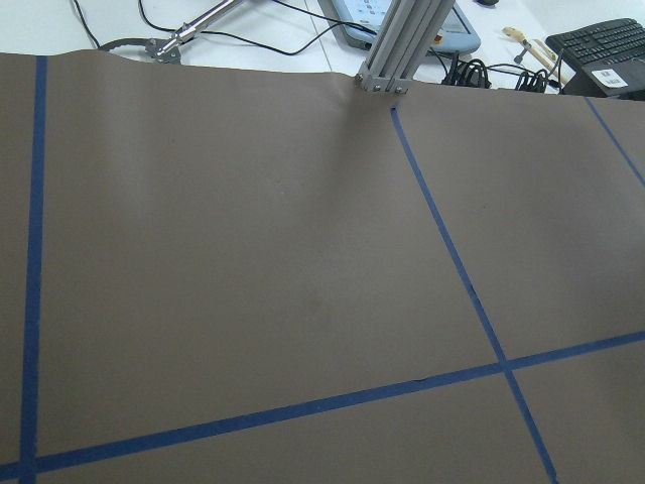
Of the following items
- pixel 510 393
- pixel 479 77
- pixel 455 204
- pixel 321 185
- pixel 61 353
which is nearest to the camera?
pixel 61 353

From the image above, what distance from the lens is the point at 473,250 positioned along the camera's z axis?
52.2 centimetres

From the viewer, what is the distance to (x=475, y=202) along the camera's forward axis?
565 millimetres

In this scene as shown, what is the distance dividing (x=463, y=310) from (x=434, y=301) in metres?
0.032

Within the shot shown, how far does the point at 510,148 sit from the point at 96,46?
592 mm

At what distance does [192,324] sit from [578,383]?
0.381 metres

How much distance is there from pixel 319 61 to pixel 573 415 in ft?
2.080

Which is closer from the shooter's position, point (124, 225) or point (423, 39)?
point (124, 225)

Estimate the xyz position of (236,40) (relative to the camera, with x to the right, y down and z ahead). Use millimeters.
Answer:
(-139, -327, 751)

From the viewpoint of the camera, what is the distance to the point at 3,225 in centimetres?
37.8

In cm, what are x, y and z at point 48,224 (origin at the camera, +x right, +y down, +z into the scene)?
(-22.9, -1.7, 39.0)

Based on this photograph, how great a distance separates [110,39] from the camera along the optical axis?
2.198 ft

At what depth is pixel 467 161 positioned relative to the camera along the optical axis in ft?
1.968

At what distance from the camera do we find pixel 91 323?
0.360 m

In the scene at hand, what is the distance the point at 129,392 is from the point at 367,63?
18.14 inches

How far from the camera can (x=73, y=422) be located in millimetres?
322

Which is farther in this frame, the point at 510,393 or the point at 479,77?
the point at 479,77

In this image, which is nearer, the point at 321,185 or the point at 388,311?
the point at 388,311

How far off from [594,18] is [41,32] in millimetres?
1311

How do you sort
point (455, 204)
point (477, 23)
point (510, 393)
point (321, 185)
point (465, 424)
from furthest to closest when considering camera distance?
point (477, 23)
point (455, 204)
point (321, 185)
point (510, 393)
point (465, 424)

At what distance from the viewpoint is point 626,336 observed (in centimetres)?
52.5

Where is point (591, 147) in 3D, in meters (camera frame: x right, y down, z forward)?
(0.407, -0.147, 0.710)

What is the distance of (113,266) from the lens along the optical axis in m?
0.389
